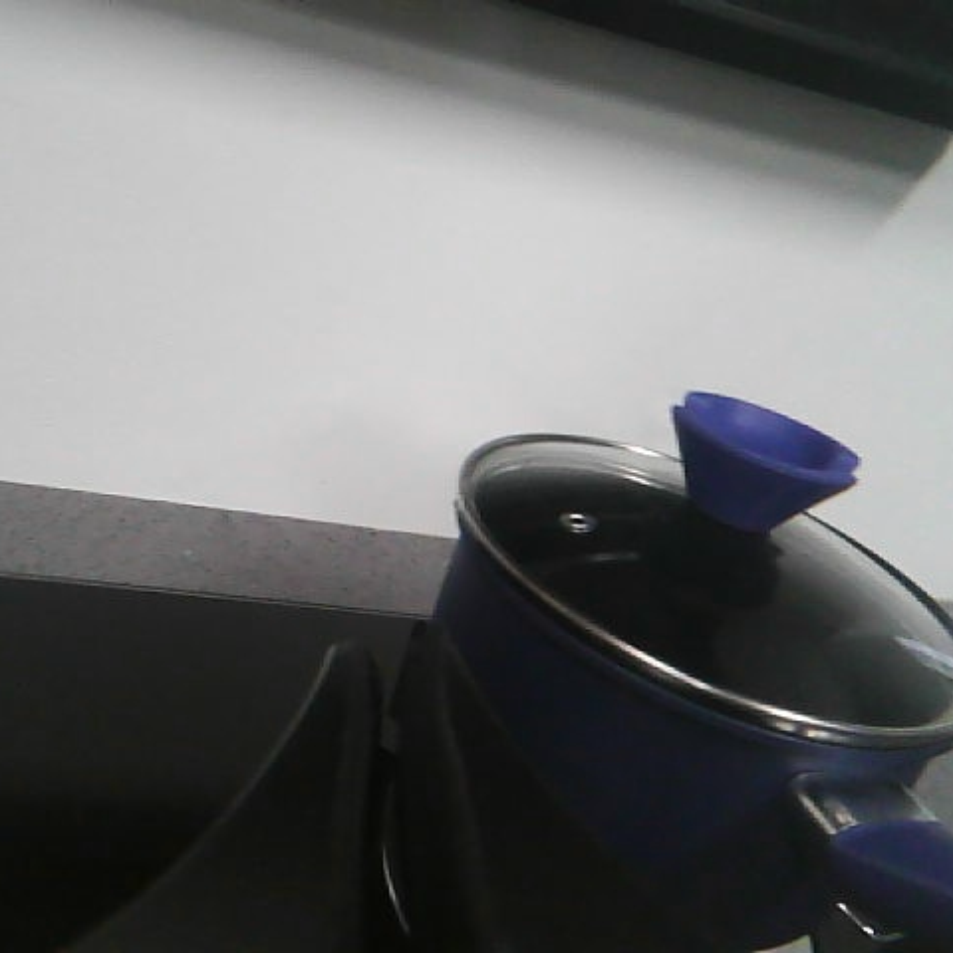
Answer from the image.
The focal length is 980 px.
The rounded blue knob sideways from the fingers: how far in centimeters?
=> Right by 10.5 cm
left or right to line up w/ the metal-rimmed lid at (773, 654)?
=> Right
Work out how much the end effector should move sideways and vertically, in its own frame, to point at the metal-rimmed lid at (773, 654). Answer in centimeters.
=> Right by 10.3 cm; down by 7.5 cm
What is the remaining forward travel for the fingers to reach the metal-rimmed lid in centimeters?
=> 12.8 cm
